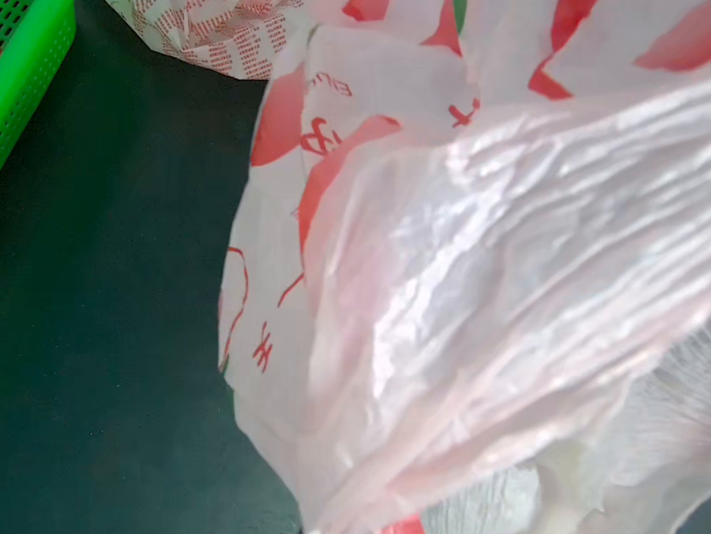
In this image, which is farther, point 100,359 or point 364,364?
point 100,359

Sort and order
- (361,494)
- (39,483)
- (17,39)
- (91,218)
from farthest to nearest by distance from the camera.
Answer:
(91,218)
(39,483)
(17,39)
(361,494)

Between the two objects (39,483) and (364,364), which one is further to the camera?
(39,483)

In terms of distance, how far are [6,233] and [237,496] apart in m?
0.233

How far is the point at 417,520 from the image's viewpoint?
90 mm

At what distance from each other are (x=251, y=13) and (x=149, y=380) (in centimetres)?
24.7

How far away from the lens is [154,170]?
344 mm

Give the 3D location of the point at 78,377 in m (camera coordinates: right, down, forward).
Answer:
(-0.187, 0.070, 0.302)

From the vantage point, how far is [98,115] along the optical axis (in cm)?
34.0

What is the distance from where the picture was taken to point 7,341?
0.967 feet

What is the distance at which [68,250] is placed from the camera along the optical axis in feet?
1.037

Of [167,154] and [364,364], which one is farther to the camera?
[167,154]

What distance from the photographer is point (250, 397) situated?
0.103 meters

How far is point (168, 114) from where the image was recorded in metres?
0.355

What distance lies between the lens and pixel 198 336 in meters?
0.329

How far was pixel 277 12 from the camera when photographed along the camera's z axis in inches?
12.72

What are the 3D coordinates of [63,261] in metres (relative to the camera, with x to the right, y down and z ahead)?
(-0.204, -0.003, 0.314)

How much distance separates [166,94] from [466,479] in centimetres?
36.0

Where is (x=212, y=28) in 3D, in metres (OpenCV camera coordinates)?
(-0.097, -0.151, 0.311)

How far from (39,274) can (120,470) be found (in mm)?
137

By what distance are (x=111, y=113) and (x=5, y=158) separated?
3.05 inches

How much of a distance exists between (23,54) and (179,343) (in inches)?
7.40

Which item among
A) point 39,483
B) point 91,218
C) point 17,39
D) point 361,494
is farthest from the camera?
point 91,218
